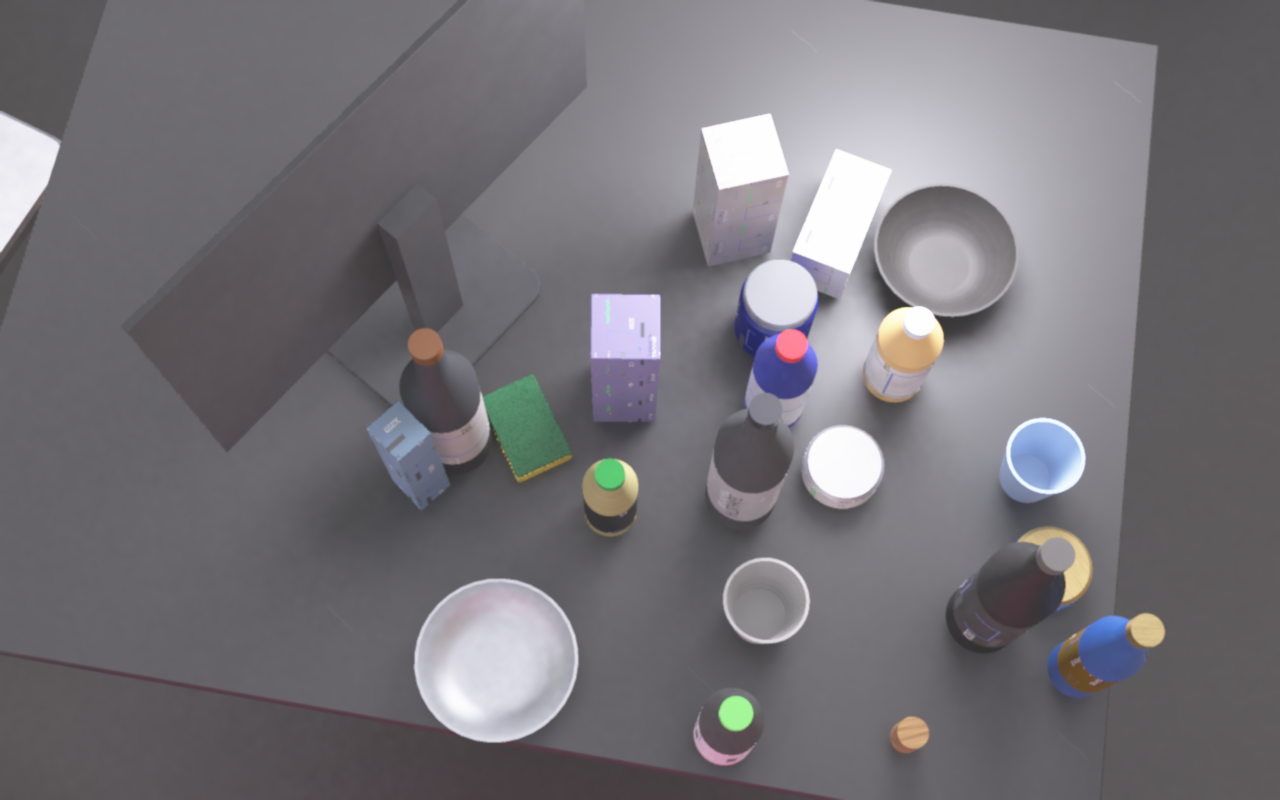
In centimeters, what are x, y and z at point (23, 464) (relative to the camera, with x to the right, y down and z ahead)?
(-66.2, 6.9, 167.9)

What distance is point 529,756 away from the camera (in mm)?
2475

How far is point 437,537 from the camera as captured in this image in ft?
5.448

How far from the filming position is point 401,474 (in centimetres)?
155.5

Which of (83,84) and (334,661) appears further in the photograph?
(83,84)

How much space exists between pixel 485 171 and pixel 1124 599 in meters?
1.469

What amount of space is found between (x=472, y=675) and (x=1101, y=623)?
0.628 m

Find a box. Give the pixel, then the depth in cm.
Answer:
(738, 189), 158.8 cm

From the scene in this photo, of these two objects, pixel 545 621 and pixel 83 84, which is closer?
pixel 545 621

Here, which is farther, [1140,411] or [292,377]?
[1140,411]

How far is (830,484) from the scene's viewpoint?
1649 millimetres

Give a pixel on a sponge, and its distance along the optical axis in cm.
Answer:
(526, 428), 167.4 cm

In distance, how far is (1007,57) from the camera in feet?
6.081

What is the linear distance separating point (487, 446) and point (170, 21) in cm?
66.1

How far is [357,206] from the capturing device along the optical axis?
4.637 feet

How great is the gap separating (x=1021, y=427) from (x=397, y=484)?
659mm

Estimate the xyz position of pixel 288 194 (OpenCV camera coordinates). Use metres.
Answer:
(-0.290, -0.170, 1.292)

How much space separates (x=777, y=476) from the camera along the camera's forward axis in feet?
4.896

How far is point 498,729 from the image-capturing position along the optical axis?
1.579 meters
